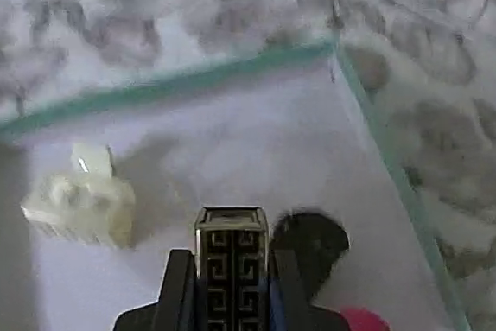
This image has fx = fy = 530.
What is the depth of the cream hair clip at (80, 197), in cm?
28.4
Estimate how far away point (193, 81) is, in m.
0.32
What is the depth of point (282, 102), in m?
0.33
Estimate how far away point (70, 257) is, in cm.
28.0
